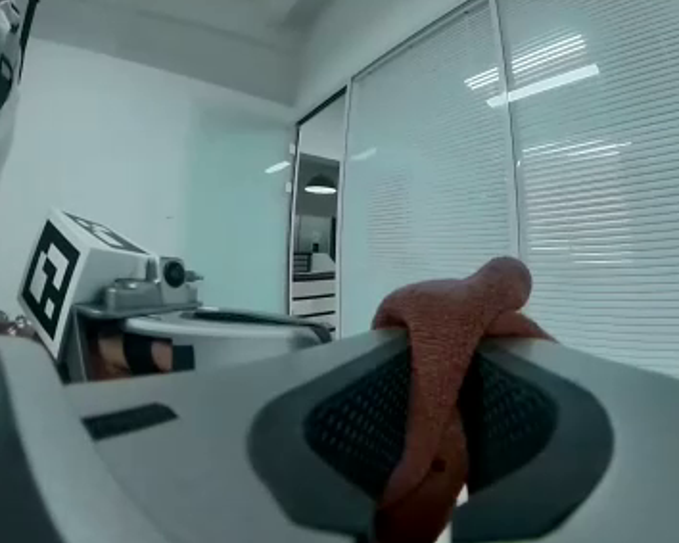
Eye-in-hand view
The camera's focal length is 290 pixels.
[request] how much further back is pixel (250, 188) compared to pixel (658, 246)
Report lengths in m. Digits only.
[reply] 1.70
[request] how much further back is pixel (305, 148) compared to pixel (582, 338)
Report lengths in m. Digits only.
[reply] 1.58
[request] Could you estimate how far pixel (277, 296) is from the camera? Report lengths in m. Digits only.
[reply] 2.28
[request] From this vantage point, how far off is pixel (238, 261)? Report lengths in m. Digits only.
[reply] 2.15
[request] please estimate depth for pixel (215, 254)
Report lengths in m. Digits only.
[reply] 2.09
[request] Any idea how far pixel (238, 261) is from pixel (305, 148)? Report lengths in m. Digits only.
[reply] 0.96
